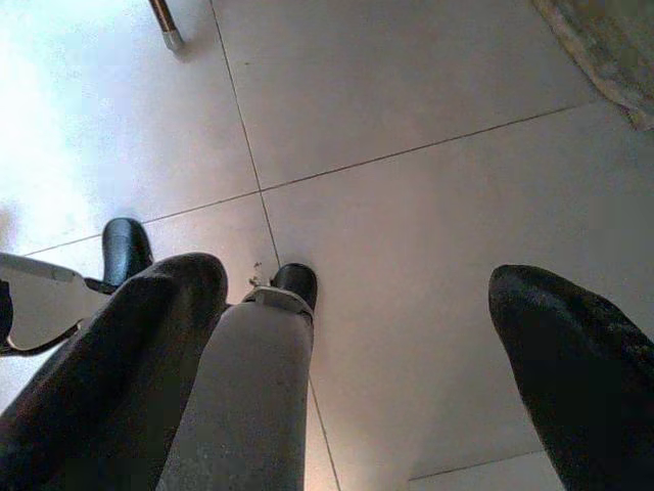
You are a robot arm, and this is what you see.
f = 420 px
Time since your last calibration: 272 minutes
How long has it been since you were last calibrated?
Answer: 272 minutes
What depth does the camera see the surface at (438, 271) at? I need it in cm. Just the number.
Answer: 61.7
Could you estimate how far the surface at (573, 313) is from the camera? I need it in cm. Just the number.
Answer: 7.1
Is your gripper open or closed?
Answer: Open
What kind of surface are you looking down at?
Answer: A tiled floor
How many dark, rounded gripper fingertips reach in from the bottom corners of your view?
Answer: Two
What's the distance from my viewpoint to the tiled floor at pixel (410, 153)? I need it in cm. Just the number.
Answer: 60.7
